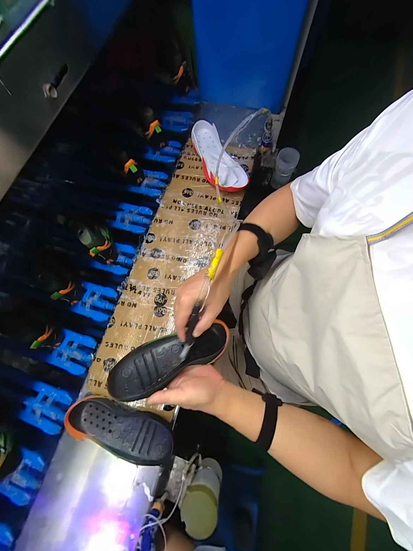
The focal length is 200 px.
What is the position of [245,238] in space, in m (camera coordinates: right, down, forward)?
(0.068, -0.065, 0.358)

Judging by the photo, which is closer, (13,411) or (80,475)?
(80,475)

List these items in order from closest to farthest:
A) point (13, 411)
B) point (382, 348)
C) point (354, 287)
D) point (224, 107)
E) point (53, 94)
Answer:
point (382, 348), point (354, 287), point (53, 94), point (13, 411), point (224, 107)

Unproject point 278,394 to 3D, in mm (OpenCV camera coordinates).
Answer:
(168, 275, 475)

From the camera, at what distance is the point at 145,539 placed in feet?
1.160

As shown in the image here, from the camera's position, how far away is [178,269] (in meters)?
0.545

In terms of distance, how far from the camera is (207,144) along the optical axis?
1.990 feet

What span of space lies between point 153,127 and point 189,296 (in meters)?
0.563

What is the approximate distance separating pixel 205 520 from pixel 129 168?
0.822 metres

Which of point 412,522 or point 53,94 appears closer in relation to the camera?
point 412,522

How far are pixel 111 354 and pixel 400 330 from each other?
52.8 centimetres

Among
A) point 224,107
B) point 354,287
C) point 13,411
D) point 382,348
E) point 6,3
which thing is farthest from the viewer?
point 224,107

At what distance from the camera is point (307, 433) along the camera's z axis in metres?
0.324

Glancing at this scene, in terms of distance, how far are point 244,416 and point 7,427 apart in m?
0.545

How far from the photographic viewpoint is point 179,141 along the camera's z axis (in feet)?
2.346

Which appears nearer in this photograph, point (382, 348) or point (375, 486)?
point (382, 348)

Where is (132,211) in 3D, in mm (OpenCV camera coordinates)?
(-233, -200, 640)

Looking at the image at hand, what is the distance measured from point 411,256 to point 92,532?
0.704m

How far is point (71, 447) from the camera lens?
446mm

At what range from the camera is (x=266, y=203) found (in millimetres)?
394

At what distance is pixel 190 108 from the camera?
0.725m

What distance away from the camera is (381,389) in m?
0.188

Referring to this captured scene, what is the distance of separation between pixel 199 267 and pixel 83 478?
526 millimetres
